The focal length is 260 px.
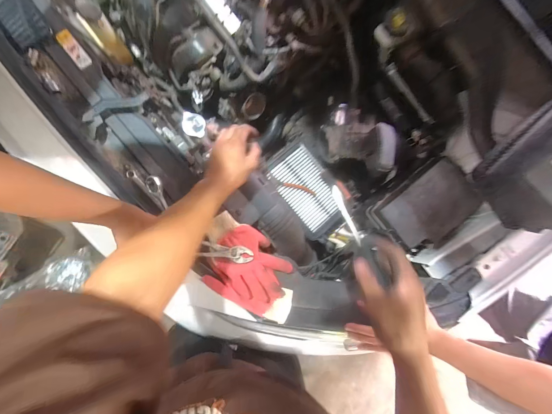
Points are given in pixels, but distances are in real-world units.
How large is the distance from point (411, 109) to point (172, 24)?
2.012 ft

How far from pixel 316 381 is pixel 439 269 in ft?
3.79

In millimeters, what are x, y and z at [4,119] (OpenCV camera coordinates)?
(-508, -164, 493)

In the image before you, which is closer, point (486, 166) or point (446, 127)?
point (486, 166)

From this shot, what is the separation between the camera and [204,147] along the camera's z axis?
0.61 metres

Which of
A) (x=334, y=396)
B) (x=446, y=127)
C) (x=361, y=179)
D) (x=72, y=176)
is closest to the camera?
(x=72, y=176)

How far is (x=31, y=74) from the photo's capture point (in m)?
0.48

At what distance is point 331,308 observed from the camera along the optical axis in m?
0.54

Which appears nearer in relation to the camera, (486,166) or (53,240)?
(486,166)

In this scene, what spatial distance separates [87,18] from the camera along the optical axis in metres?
0.55

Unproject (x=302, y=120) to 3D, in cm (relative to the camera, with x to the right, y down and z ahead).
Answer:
(8.3, -26.9, 81.5)

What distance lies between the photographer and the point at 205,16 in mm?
585

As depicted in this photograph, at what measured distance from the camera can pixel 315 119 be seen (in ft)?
2.66

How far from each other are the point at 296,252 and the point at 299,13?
549mm

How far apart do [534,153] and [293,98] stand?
1.875 ft

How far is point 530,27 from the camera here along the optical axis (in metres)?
0.49

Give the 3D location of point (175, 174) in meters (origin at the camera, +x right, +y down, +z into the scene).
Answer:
(-0.205, -0.067, 0.538)

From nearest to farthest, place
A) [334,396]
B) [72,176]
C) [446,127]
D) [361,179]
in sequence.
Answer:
[72,176] → [446,127] → [361,179] → [334,396]

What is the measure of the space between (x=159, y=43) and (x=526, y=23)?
0.77 m

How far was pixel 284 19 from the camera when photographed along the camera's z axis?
60.5 centimetres

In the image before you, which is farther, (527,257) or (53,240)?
(53,240)

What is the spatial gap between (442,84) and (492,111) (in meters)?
0.12

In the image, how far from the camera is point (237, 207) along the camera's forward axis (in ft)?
1.82
